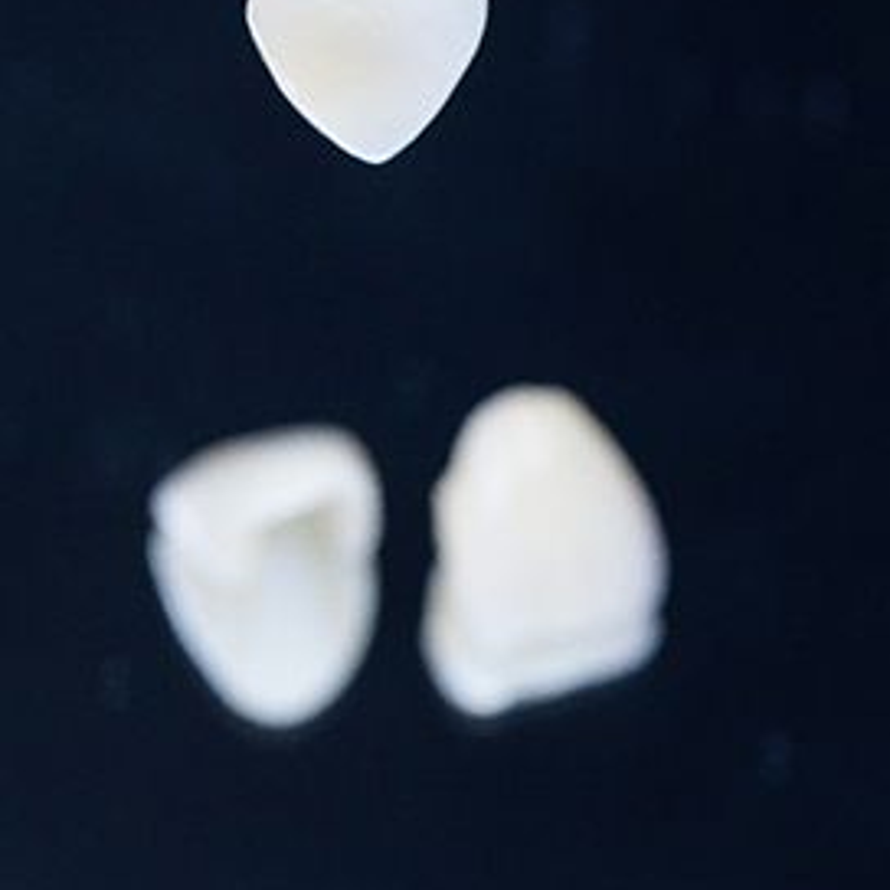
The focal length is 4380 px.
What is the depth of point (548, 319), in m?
0.173
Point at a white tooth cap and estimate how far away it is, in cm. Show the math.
Position in the image: (538, 557)
Opposite edges: (528, 701), (554, 387)
Apparent size = √((554 - 528)² + (701 - 387)²) = 315 px
Physical size ≈ 1.2 cm
Depth = focal length × physical size / apparent size = 4380 × 1.2 / 315 = 16.7 cm
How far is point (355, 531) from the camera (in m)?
0.173
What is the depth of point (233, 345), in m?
0.170
